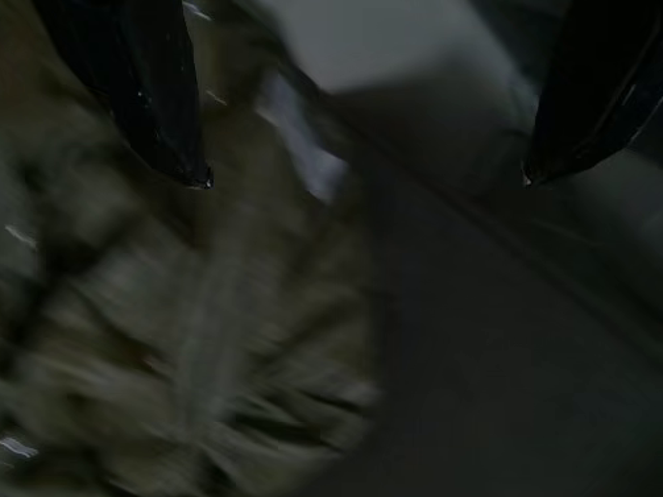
- Please determine how far apart the surface at 568,452 and the surface at 625,382 are. (Unit: cm)
- 8.6 cm.
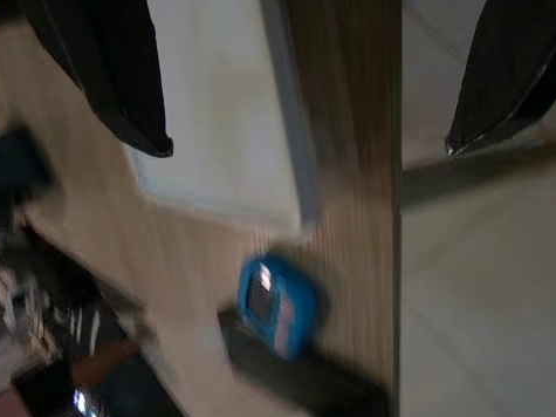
- Please determine how far apart the surface at 55,24 and the surface at 512,114 are. (Unit: cm)
- 7.8 cm.
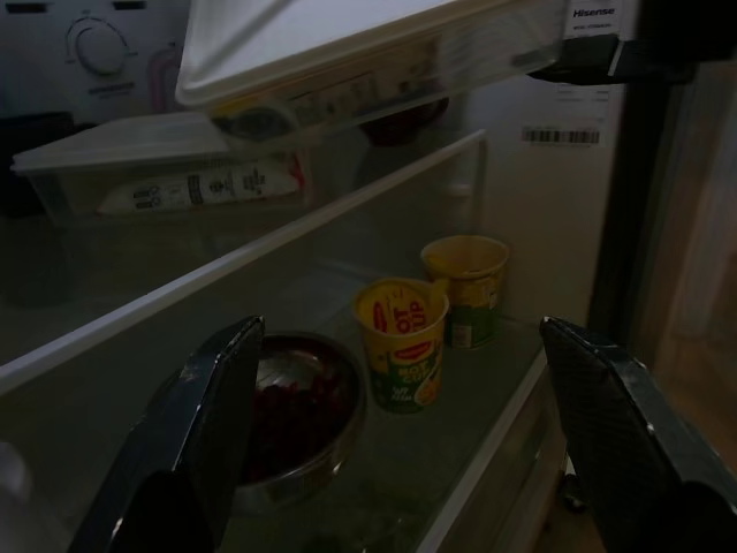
- Please determine how far apart the surface at 287,113 and the surface at 475,210 are. (Unit: cm)
- 31.9 cm.
